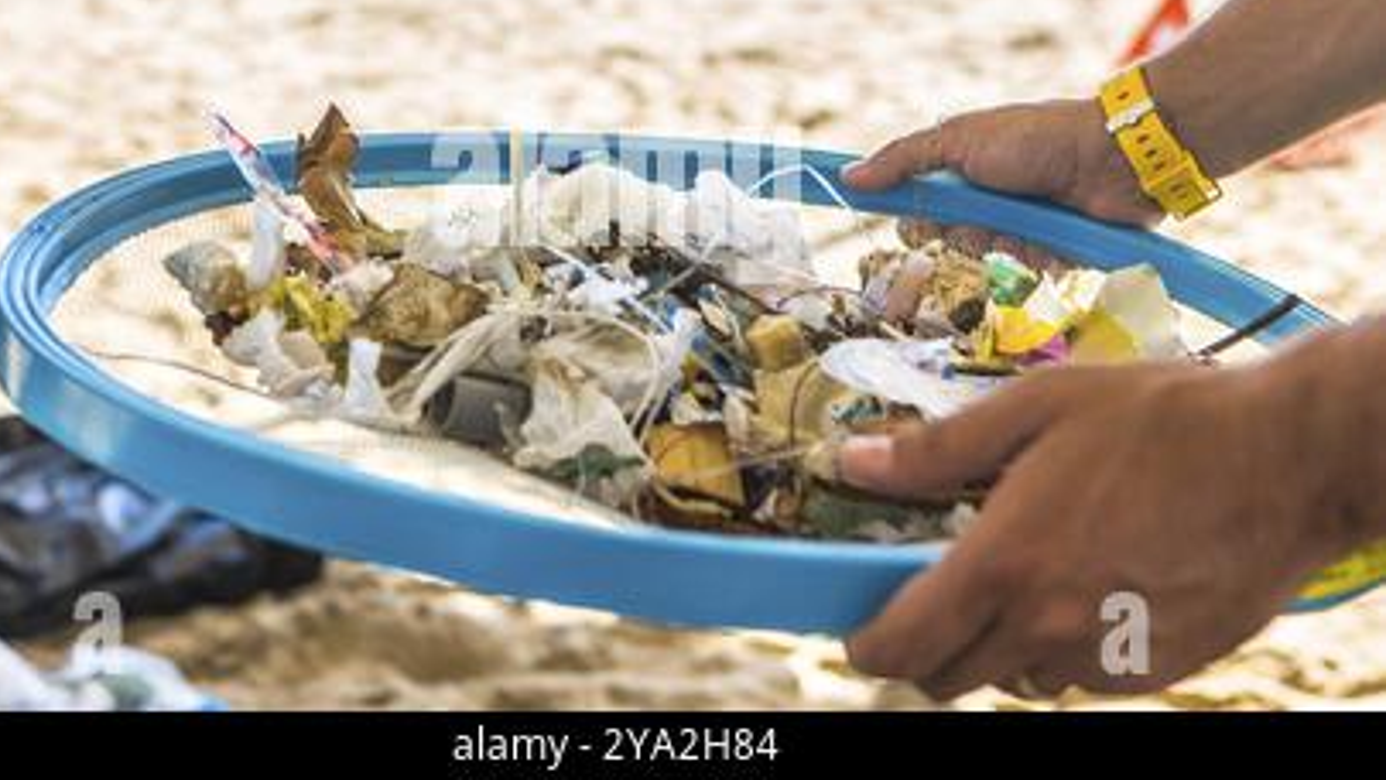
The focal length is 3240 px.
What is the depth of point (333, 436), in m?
1.33
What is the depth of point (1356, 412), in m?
1.16
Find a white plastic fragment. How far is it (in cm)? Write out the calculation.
Position in the image: (901, 374)
Edge pixels: (823, 354), (983, 391)
Size in pixels = sqrt((983 - 823)^2 + (391 - 354)^2) = 164 px
Physical size ≈ 6.9 cm
Depth = focal length * physical size / size in pixels = 3240 * 6.9 / 164 = 136.3 cm
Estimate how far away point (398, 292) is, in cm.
139.5
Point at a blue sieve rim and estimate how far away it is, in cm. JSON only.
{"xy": [463, 521], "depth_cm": 119.4}
